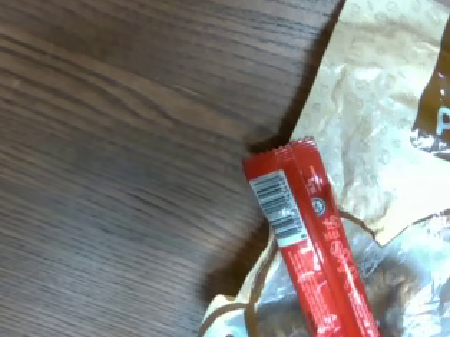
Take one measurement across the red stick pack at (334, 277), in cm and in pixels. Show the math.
Actual size ≈ 2.7 cm
Endpoints: (297, 293), (356, 269)
Size in the image = sqrt((356 - 297)^2 + (293 - 269)^2) = 64 px
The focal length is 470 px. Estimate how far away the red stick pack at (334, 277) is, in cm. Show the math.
Distance from the camera = focal length * actual size / size in the image = 470 * 2.7 / 64 = 19.8 cm
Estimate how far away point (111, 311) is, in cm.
24.4
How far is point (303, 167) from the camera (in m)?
0.201
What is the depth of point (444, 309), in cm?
20.6
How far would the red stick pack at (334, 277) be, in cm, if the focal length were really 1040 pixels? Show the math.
Distance from the camera = focal length * actual size / size in the image = 1040 * 2.7 / 64 = 43.9 cm
